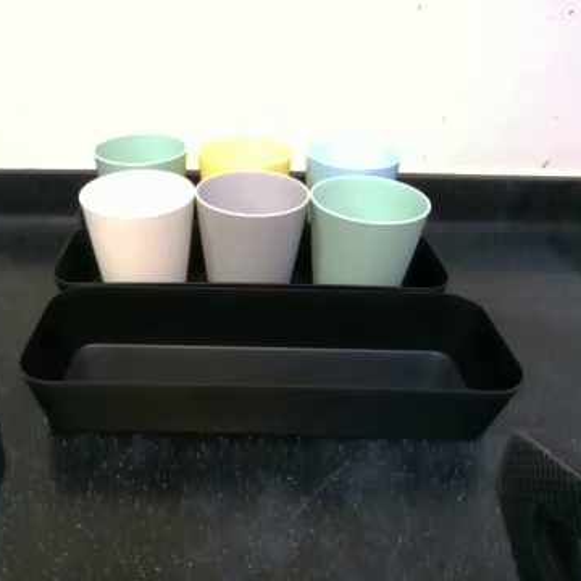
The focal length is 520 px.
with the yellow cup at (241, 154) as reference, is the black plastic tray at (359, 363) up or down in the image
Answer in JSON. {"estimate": "down"}
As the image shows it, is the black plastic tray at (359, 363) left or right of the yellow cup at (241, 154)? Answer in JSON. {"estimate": "right"}
